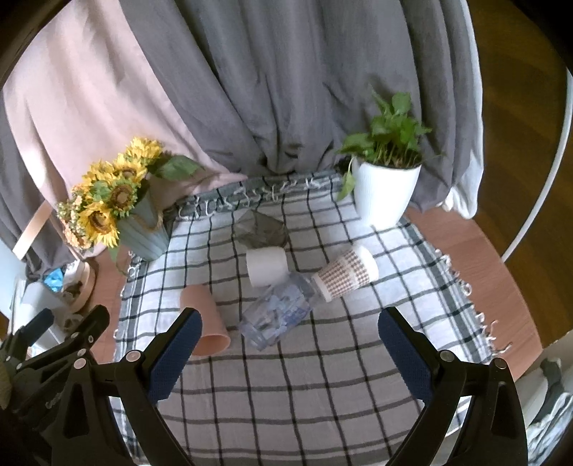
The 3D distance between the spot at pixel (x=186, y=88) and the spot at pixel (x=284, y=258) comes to 39.5 cm.
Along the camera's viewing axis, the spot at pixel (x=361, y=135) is 33.3 cm out.
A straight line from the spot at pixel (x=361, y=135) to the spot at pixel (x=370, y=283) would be 26.5 cm long.
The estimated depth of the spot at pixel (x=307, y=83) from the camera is 33.4 cm.
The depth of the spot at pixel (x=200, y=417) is 25.4 cm.
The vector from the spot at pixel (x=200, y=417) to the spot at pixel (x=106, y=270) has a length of 53.3 cm.
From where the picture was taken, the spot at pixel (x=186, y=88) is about 32.3 cm away.
